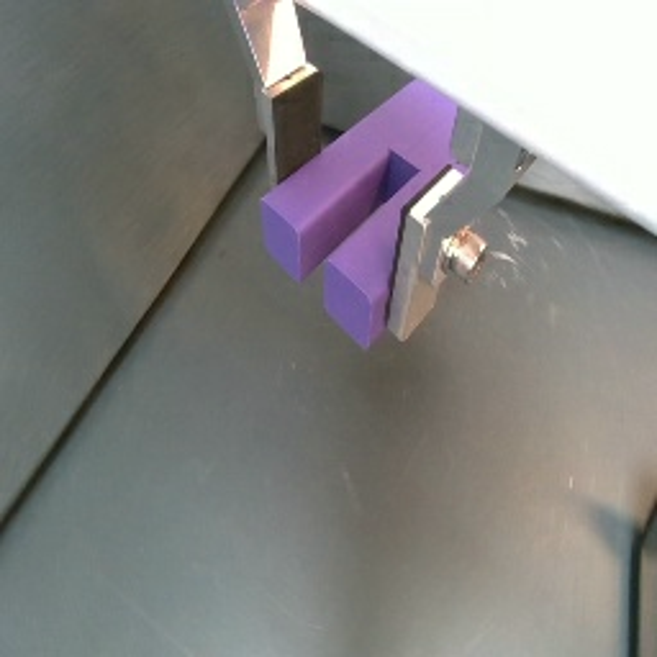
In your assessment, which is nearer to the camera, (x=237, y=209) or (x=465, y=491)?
(x=465, y=491)

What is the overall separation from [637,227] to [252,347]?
0.24m

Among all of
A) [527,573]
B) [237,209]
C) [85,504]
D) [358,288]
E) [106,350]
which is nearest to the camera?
[358,288]

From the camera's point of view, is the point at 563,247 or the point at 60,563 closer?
the point at 60,563

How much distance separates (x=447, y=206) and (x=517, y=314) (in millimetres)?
139

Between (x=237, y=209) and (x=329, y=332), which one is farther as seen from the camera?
(x=237, y=209)

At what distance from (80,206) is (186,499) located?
0.415 feet

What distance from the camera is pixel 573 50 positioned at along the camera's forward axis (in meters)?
0.06

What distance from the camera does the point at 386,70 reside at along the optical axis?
0.28m

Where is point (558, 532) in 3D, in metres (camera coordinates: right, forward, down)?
(0.101, 0.169, 0.064)

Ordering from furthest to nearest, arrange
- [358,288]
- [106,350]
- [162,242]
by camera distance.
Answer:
[162,242] > [106,350] > [358,288]

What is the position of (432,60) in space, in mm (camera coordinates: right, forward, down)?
(21, 74, -38)

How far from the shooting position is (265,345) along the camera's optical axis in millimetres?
221

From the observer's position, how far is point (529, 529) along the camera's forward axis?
0.17m

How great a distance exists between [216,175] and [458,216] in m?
0.20

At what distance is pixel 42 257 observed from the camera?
0.20 metres

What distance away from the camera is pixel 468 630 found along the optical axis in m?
0.16

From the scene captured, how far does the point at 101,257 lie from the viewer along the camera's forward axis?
8.39 inches

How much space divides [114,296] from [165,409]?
55mm

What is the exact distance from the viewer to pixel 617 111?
0.06m

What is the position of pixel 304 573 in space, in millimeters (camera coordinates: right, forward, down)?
(-7, 168, 76)

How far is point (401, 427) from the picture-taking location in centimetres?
19.5

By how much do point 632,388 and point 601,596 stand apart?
0.268 ft
